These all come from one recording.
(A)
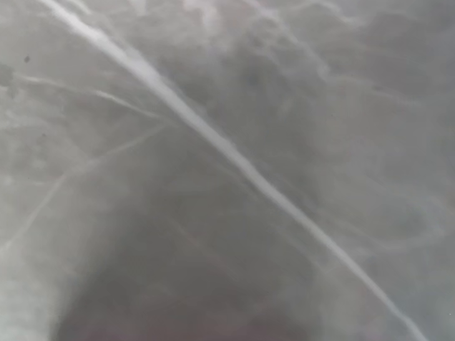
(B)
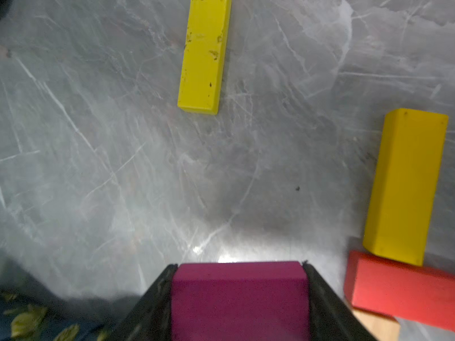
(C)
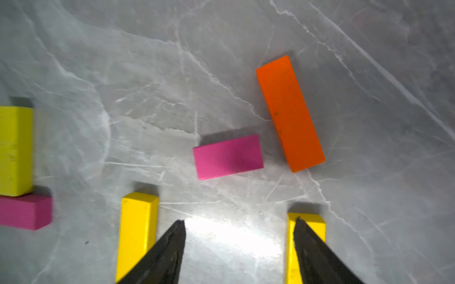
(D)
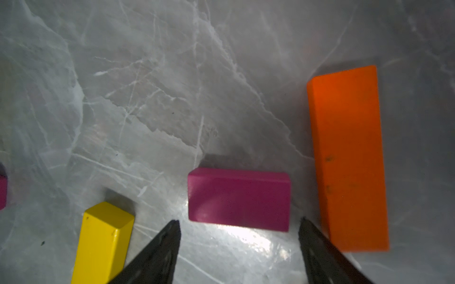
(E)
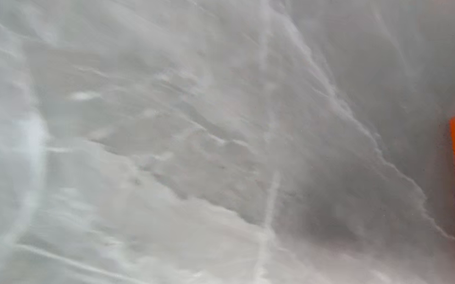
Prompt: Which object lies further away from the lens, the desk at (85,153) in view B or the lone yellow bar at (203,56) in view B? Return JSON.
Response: {"answer": "desk"}

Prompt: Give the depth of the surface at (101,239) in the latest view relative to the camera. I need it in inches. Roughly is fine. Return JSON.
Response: {"answer_in": 6}

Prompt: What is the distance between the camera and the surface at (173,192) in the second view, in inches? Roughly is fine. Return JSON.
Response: {"answer_in": 6}

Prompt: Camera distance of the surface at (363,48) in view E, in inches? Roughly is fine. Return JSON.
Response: {"answer_in": 5}

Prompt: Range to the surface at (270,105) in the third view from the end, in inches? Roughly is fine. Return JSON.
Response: {"answer_in": 5}

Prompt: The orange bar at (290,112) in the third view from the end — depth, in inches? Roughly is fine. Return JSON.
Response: {"answer_in": 5}

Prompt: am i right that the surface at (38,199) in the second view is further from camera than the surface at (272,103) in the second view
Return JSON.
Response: {"answer": true}

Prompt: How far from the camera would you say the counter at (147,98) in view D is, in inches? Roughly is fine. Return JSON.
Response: {"answer_in": 4}

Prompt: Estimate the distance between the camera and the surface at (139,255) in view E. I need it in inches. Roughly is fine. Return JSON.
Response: {"answer_in": 6}

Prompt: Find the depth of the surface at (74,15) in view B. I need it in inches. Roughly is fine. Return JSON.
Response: {"answer_in": 7}

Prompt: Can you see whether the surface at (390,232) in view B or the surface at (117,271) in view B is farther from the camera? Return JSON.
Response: {"answer": "surface at (117,271) in view B"}

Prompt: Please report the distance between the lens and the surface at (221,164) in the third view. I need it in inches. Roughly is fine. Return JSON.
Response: {"answer_in": 6}

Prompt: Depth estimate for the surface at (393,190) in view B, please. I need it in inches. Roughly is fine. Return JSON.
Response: {"answer_in": 5}

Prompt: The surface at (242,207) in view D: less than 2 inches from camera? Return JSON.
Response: {"answer": false}

